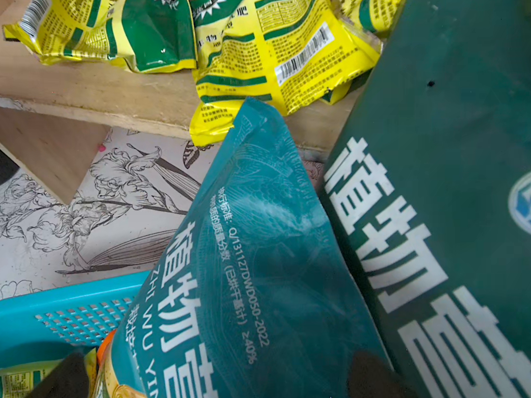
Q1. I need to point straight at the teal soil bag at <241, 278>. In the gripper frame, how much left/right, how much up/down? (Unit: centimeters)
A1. Right by 0.9 cm, down by 2.1 cm

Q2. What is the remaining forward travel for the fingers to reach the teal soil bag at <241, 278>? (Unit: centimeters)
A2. Around 6.1 cm

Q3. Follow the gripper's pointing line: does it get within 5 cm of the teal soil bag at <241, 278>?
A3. Yes

